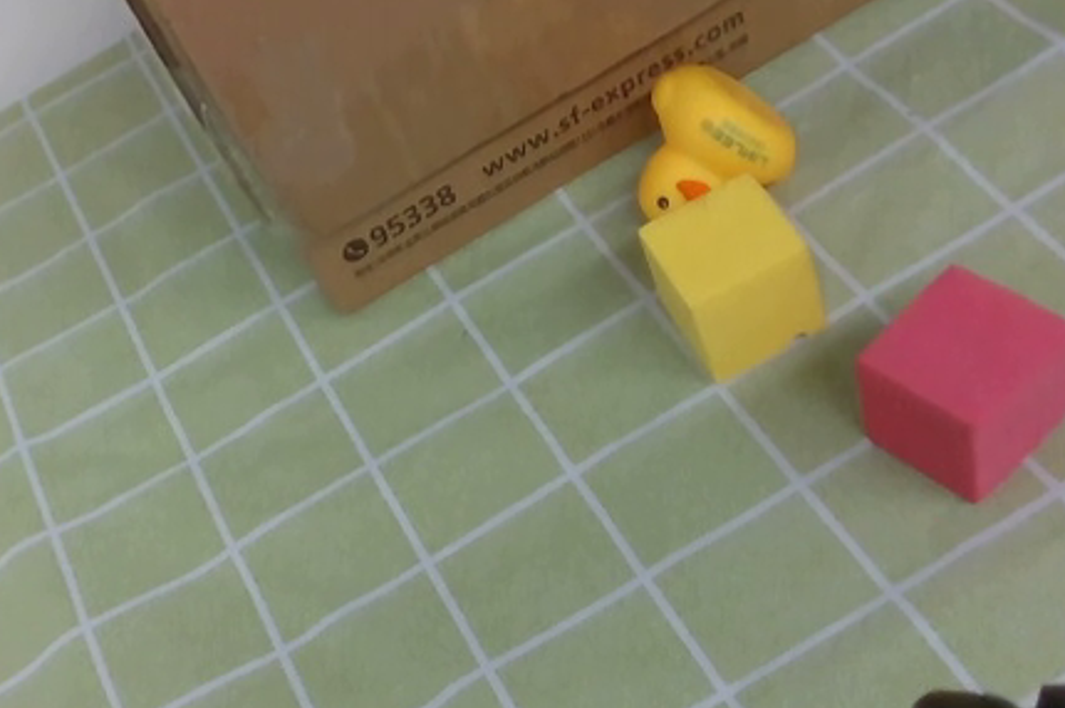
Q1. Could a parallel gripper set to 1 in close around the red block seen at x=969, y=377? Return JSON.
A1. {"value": false}

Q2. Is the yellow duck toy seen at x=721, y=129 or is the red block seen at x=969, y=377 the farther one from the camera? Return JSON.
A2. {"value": "yellow duck toy"}

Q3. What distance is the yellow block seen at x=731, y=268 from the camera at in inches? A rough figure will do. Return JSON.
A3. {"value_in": 16}

